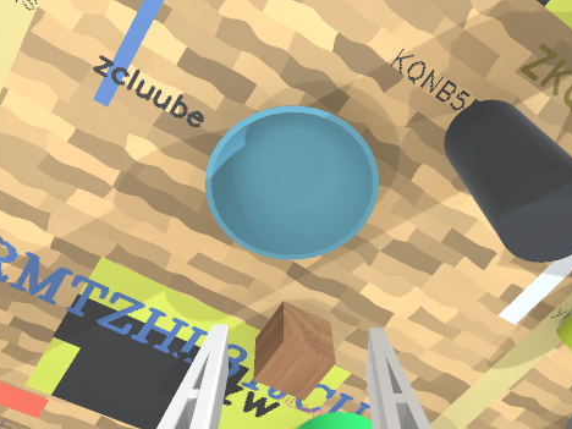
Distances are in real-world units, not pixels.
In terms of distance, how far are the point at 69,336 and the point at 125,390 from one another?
56mm

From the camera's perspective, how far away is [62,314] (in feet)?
1.121

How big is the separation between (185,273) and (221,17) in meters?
0.150

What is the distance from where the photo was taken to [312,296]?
0.338m

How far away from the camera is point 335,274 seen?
1.081ft

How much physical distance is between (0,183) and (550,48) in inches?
11.50

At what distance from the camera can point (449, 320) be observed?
1.147ft

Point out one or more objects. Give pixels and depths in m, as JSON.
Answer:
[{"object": "cube", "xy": [293, 351], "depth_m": 0.313}, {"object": "bowl", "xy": [291, 182], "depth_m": 0.293}, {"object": "cylinder", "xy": [524, 182], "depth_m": 0.208}]

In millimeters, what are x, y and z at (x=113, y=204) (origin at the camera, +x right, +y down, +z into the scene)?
(-95, -6, 303)

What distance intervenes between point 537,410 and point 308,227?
0.770ft

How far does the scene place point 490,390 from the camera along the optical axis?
38.2 cm

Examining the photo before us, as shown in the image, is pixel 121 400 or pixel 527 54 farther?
pixel 121 400

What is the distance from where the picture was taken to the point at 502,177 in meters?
0.220

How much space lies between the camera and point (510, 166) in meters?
0.220

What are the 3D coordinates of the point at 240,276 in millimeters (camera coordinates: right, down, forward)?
(-27, 37, 329)

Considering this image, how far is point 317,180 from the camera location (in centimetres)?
29.3
